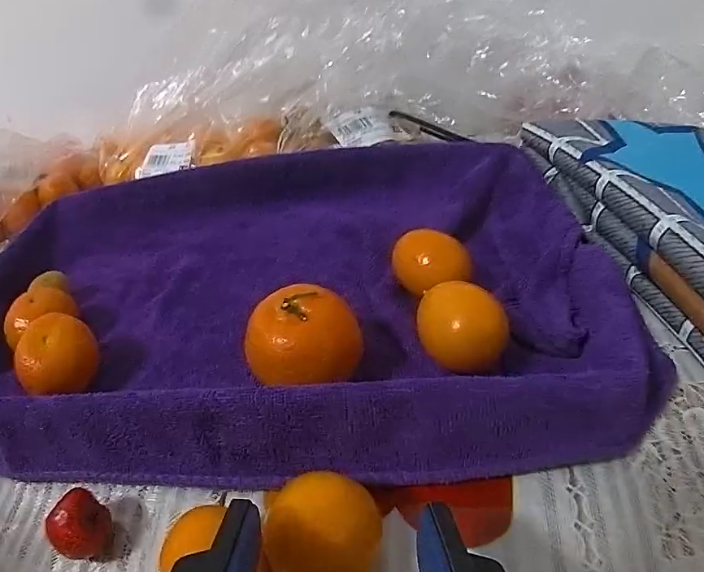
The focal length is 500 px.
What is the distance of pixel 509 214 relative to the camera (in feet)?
0.846

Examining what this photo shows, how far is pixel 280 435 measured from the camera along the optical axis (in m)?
0.144

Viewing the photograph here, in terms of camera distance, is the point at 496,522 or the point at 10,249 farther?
the point at 10,249

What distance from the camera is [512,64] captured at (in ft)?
1.249

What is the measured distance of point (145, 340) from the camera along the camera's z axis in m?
0.223

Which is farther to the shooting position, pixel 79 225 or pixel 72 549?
pixel 79 225

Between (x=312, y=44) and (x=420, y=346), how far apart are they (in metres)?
0.313

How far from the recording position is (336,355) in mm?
166

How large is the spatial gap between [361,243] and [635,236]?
13.8 cm

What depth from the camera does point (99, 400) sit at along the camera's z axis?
14.6 cm

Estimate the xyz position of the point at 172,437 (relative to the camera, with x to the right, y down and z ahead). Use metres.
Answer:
(-0.058, 0.047, 0.147)

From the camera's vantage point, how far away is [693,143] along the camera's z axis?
29.4 centimetres

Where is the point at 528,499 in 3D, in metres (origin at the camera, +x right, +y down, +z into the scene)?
(0.058, 0.066, 0.142)

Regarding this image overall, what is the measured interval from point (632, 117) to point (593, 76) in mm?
46

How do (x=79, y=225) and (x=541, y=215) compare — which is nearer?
(x=541, y=215)

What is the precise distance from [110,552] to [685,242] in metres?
0.254

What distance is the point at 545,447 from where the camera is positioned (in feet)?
0.464
